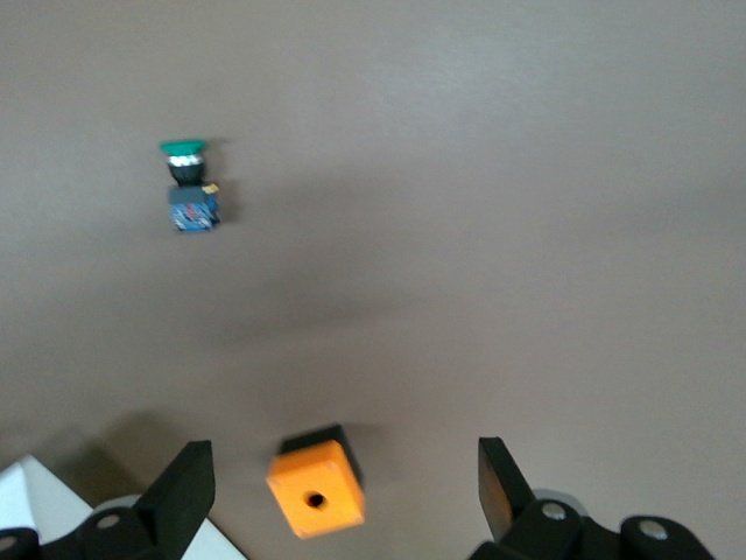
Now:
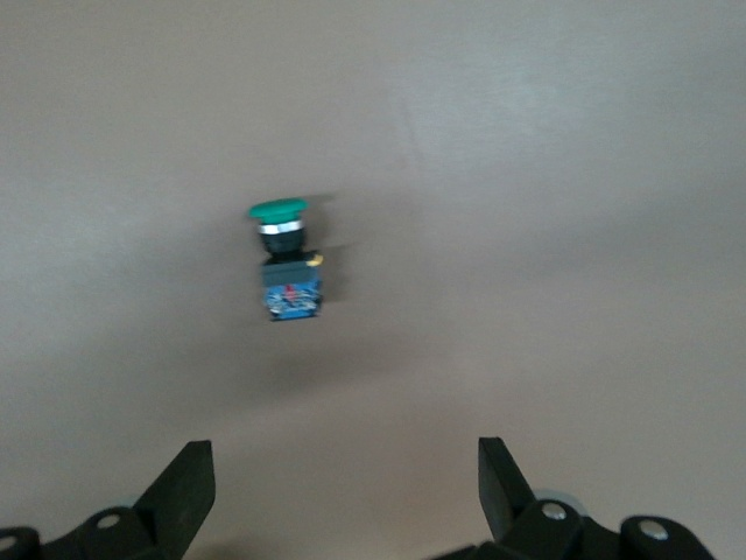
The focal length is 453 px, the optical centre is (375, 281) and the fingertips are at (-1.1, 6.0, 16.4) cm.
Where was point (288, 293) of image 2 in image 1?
[188, 211]
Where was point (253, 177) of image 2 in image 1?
[166, 121]
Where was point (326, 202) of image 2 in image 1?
[224, 145]
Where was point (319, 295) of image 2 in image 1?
[215, 216]
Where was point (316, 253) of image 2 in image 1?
[213, 183]
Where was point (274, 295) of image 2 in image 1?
[178, 212]
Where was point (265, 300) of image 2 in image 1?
[171, 215]
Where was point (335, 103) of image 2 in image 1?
[232, 69]
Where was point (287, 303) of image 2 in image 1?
[188, 219]
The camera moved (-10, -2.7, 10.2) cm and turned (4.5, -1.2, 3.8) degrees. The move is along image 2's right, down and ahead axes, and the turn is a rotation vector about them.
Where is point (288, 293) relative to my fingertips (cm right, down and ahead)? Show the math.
In image 1: (188, 211)
Lens distortion: small
Without the rotation = (188, 211) rotated by (-4.5, 1.2, -3.8) degrees = (197, 259)
Shift in x = 197 - 288 = -91 px
Pixels from centre = 197 - 375 = -178 px
Depth = (focal length * move right - pixels from centre * move ahead) / shift = (453 * (-10) - (-178) * 10.2) / (-91) = (-4530 - (-1815.6)) / (-91) = -2714.4 / (-91) = 29.8 cm
Right of the camera = (x - centre x) * depth / focal length = (288 - 375) * 29.8 / 453 = -5.7 cm
Down from the camera = (y - centre y) * depth / focal length = (293 - 281) * 29.8 / 453 = 0.8 cm
From the fingertips = (right, down, depth) - fingertips = (-5.7, 0.8, 29.8) - (-1.1, 6.0, 16.4) = (-4.6, -5.2, 13.4) cm
Is that point where the fingertips would close? no
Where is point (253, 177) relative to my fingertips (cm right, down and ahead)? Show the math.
In image 1: (166, 121)
Lens distortion: small
Without the rotation = (166, 121) rotated by (-4.5, 1.2, -3.8) degrees = (173, 175)
Shift in x = 173 - 253 = -80 px
Pixels from centre = 173 - 375 = -202 px
Depth = (focal length * move right - pixels from centre * move ahead) / shift = (453 * (-10) - (-202) * 10.2) / (-80) = (-4530 - (-2060.4)) / (-80) = -2469.6 / (-80) = 30.9 cm
Right of the camera = (x - centre x) * depth / focal length = (253 - 375) * 30.9 / 453 = -8.3 cm
Down from the camera = (y - centre y) * depth / focal length = (177 - 281) * 30.9 / 453 = -7.1 cm
From the fingertips = (right, down, depth) - fingertips = (-8.3, -7.1, 30.9) - (-1.1, 6.0, 16.4) = (-7.2, -13.1, 14.5) cm
Is that point where the fingertips would close? no
